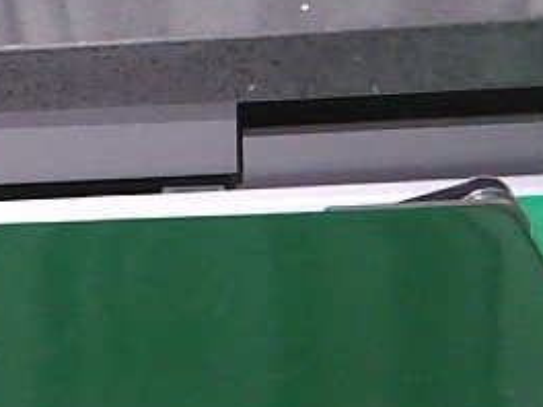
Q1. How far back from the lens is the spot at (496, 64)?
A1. 23.1 inches

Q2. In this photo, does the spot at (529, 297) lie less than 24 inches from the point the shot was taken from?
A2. Yes

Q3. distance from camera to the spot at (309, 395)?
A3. 12.2 inches

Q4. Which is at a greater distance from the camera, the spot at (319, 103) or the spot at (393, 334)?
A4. The spot at (319, 103)

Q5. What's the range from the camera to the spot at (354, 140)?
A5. 24.2 inches

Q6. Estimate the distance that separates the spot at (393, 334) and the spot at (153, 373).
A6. 3.2 inches

